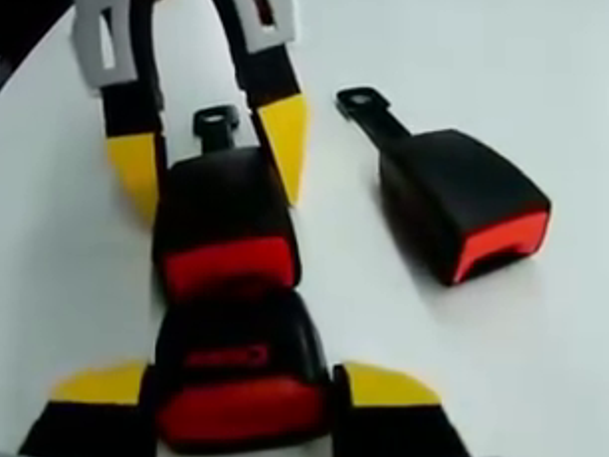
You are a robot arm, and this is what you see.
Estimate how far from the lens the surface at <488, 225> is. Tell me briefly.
In this image, the depth of the surface at <488, 225> is roughly 5.3 in.
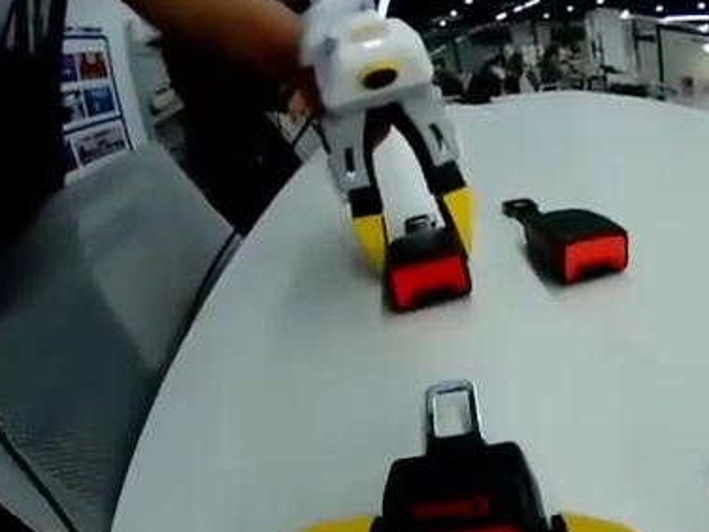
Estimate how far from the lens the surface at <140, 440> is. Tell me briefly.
In this image, the depth of the surface at <140, 440> is roughly 8.5 in.
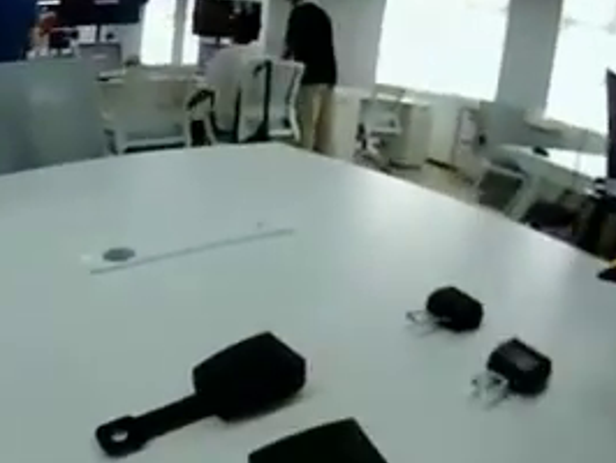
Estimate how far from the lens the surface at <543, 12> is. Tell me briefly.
In this image, the depth of the surface at <543, 12> is roughly 154.0 in.
